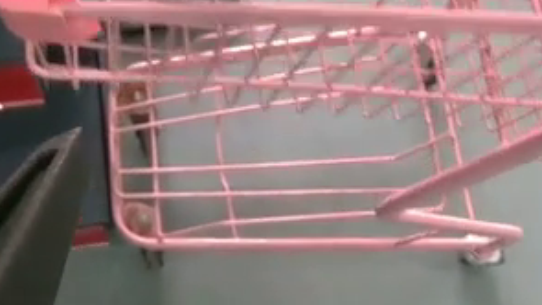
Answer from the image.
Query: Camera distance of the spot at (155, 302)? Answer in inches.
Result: 37.7in
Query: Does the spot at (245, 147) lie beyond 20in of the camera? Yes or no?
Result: Yes
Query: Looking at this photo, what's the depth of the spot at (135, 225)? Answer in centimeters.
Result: 89.5cm
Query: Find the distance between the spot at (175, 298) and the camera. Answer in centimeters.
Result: 96.5cm
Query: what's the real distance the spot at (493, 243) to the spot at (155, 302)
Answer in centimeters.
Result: 55.7cm
